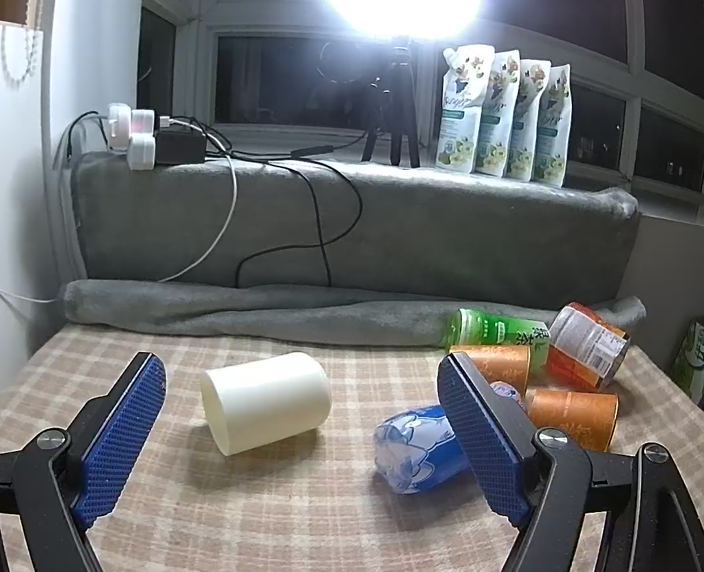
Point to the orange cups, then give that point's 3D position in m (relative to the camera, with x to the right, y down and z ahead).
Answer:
[573, 415], at (0.198, 0.117, 0.303)

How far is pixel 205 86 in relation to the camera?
103.1 centimetres

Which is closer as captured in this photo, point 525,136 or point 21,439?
point 21,439

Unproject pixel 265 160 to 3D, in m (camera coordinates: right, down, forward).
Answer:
(-0.104, -0.152, 0.460)

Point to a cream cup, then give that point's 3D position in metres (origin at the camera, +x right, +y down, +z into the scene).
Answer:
[266, 401], at (-0.063, 0.089, 0.292)

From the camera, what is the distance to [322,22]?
38.90 inches

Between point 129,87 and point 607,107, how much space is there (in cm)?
156.5

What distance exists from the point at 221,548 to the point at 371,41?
1262mm

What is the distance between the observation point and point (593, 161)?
1.283 metres

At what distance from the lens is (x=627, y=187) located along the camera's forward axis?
4.156 ft

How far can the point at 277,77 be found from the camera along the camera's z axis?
1.098 metres

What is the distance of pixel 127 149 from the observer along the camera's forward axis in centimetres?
39.7

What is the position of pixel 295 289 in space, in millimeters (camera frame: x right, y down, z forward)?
(-69, 4, 485)

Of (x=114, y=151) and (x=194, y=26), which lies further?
(x=194, y=26)

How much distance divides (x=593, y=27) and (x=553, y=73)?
2.948 ft

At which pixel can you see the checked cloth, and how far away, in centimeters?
(243, 532), 23.6 centimeters

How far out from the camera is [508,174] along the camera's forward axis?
0.666 metres

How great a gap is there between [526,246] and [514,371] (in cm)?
21.5

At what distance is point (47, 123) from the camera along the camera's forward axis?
0.383m

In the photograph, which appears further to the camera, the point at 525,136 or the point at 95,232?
the point at 525,136
